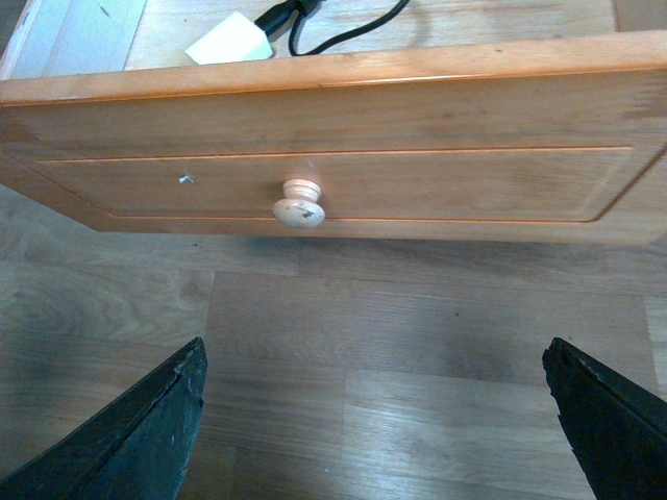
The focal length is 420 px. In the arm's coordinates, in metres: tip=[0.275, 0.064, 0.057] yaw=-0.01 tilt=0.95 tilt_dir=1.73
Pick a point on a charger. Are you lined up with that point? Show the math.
Charger: pixel (230, 42)
Where the gripper would land, going straight down: (421, 413)
Offset right in the picture: about -0.100 m
Offset up in the picture: about 0.219 m
Picture right, in the arm's axes = (cos(yaw), sin(yaw)) = (cos(-0.01), sin(-0.01)) = (1.000, -0.010)
Picture up, in the arm's axes = (-sin(yaw), cos(yaw)) = (0.010, 1.000)
Move = offset right * picture right + offset up * picture up = -0.100 * (1.000, -0.010) + 0.219 * (0.010, 1.000) = (-0.098, 0.220) m
New position = tip + move = (0.275, 0.064) + (-0.098, 0.220) = (0.177, 0.284) m
Distance to move = sqrt((-0.098)^2 + 0.220^2) = 0.241 m
Lined up (within 0.02 m)? 0.241 >= 0.02, so no
